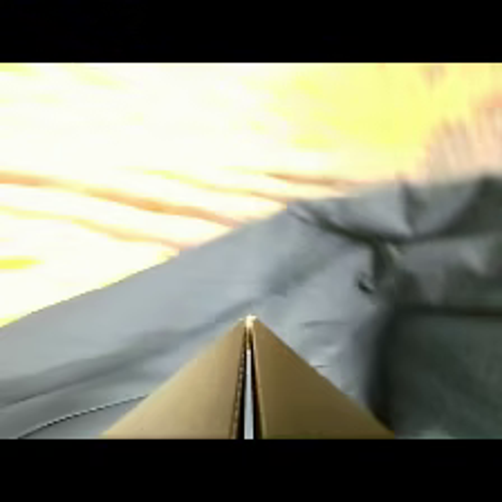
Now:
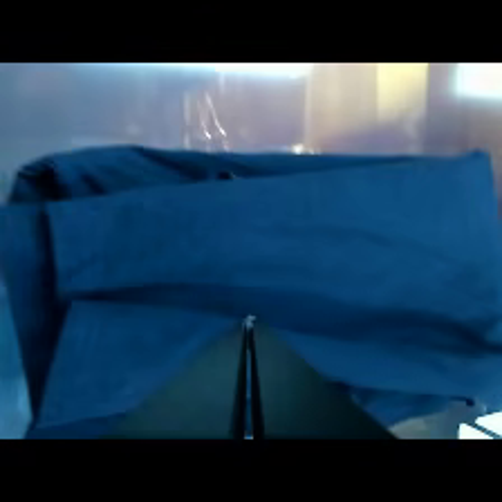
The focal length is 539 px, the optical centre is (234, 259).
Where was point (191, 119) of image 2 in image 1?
out of view
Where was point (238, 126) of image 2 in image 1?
out of view
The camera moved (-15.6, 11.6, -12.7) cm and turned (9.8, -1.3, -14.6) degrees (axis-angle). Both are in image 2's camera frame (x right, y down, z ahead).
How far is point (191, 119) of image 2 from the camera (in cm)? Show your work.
Same point in image 1: out of view, so can't triangulate
Depth ≈ 33.3 cm
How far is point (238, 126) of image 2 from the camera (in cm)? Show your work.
Same point in image 1: out of view, so can't triangulate
Depth ≈ 34.4 cm
